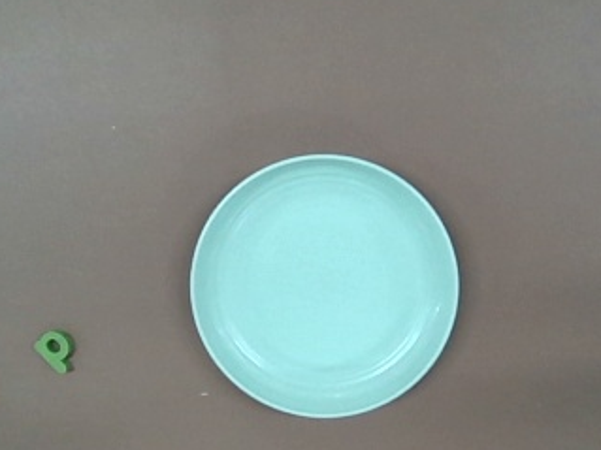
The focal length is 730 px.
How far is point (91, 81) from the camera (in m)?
0.539
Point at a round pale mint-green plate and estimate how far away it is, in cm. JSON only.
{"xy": [324, 281], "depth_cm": 55.8}
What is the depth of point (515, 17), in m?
0.523
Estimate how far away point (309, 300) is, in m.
0.562
